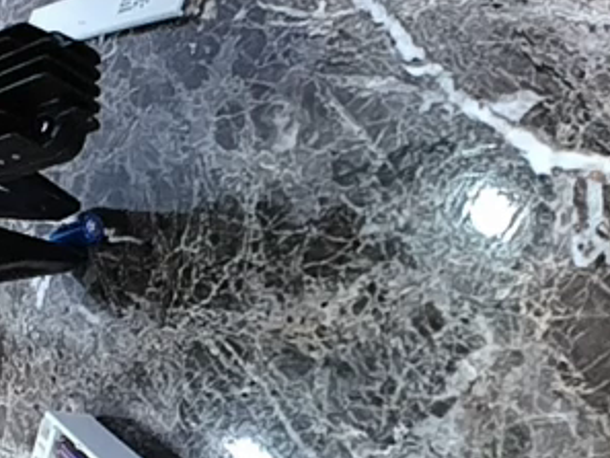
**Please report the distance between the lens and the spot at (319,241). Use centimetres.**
20.2 cm.

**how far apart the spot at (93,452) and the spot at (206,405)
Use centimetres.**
4.1 cm.

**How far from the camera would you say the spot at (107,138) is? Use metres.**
0.288 m.

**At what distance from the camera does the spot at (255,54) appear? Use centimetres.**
24.2 cm.

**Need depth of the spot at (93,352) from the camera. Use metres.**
0.257 m.

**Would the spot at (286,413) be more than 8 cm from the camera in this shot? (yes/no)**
Yes.

